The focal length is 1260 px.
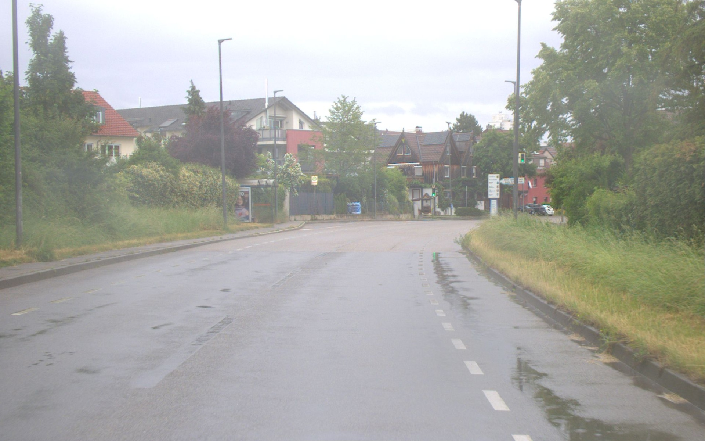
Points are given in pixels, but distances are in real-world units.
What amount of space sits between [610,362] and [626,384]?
1.61 meters

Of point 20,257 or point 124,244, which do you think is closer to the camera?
point 20,257

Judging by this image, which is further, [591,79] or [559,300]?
[591,79]

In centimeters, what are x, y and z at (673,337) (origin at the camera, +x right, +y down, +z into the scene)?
(307, 115, 1192)

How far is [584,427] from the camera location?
8728mm

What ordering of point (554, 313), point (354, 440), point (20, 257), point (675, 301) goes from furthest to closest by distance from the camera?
point (20, 257) → point (554, 313) → point (675, 301) → point (354, 440)

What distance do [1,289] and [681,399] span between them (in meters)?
12.7

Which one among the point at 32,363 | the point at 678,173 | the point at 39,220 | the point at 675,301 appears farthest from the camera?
the point at 39,220

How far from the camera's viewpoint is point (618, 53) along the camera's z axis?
51327mm

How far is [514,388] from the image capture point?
1075 centimetres

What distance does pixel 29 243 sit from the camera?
28462 mm

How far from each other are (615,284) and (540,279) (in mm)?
3038

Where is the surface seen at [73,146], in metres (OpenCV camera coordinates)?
(-8.78, -2.18, 39.88)

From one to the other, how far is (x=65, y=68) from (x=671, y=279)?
1233 inches

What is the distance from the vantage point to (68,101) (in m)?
42.8

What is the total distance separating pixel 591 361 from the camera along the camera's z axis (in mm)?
12278

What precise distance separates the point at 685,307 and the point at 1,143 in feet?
74.4

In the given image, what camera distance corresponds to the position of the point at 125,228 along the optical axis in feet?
130

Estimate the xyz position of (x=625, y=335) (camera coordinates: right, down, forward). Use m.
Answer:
(2.81, 1.21, 12.82)

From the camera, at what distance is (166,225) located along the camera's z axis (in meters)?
44.0

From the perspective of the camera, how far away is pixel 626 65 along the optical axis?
164 feet

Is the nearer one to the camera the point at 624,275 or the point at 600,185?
the point at 624,275

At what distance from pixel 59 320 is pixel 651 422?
27.9ft
